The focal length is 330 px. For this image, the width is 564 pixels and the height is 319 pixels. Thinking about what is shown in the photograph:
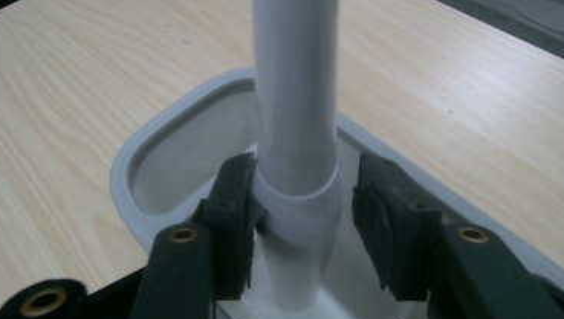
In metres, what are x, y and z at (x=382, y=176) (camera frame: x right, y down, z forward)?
(0.026, 0.004, 0.086)

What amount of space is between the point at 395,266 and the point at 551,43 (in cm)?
145.3

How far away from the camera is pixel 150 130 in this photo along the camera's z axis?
0.118m

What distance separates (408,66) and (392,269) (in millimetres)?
243

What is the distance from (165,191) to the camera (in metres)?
0.123

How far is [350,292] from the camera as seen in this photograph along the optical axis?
0.624ft

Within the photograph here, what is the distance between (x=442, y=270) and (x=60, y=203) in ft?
0.792

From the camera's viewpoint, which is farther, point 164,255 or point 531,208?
point 531,208

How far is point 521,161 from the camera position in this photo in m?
0.236

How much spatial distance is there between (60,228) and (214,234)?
19.8 centimetres

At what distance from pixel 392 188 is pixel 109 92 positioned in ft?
0.857

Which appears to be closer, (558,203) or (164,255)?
(164,255)

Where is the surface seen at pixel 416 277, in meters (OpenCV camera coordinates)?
(0.031, 0.027, 0.076)

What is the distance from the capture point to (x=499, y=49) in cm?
28.9

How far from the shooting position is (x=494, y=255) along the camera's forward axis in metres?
0.063

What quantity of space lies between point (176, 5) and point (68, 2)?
114mm

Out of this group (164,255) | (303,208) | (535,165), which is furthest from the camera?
(535,165)

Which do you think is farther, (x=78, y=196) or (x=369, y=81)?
(x=369, y=81)

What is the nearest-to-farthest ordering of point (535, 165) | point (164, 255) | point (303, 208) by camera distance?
point (164, 255)
point (303, 208)
point (535, 165)

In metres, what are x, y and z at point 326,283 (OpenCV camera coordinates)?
(0.026, 0.072, 0.194)

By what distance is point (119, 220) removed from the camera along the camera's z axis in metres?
0.218

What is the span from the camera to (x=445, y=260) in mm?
67

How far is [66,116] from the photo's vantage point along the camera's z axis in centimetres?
25.9
